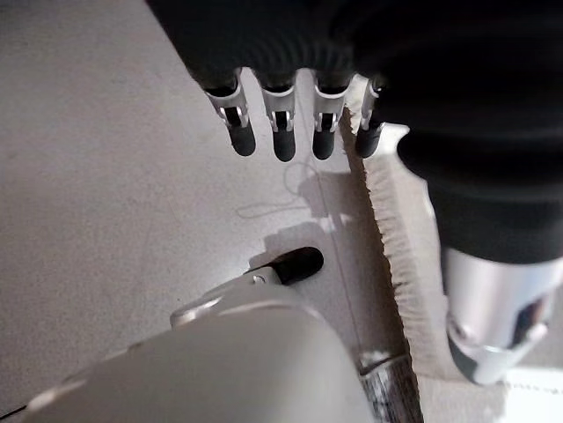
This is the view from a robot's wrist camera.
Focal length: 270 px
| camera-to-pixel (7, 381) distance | 54.2 cm |
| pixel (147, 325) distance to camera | 58.9 cm |
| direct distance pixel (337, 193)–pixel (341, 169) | 5.9 cm |
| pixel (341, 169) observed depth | 65.6 cm |
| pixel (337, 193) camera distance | 65.1 cm |
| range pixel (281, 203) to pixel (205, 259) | 21.2 cm |
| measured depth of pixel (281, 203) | 63.2 cm |
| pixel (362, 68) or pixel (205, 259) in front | pixel (362, 68) |
